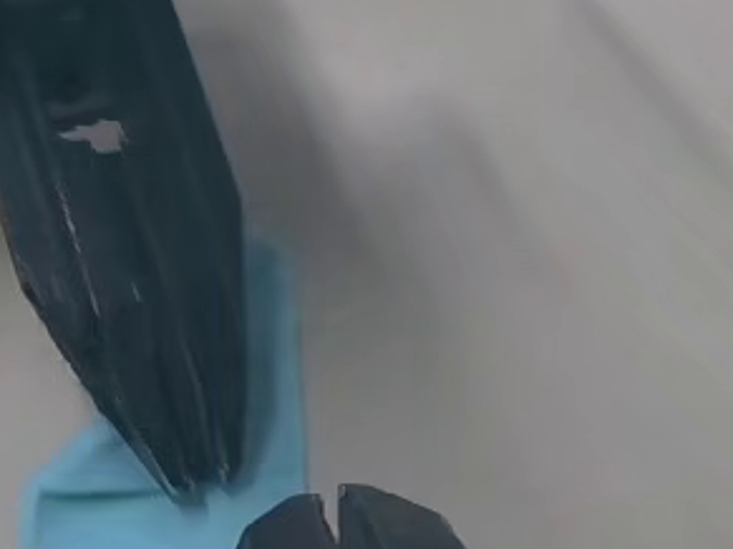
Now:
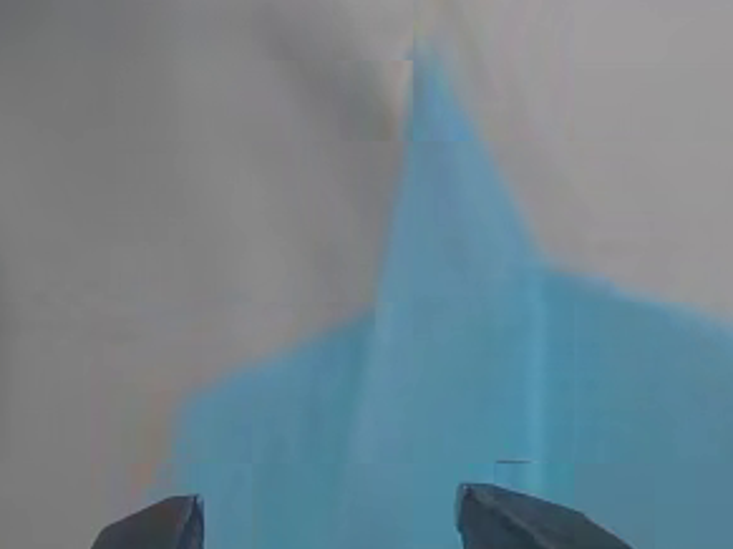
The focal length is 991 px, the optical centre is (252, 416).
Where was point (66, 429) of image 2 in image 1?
out of view
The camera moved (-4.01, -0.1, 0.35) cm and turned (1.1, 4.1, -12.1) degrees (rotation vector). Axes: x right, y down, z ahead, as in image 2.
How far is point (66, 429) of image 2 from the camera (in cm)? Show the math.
In image 1: out of view, so can't triangulate
Depth ≈ 14.6 cm
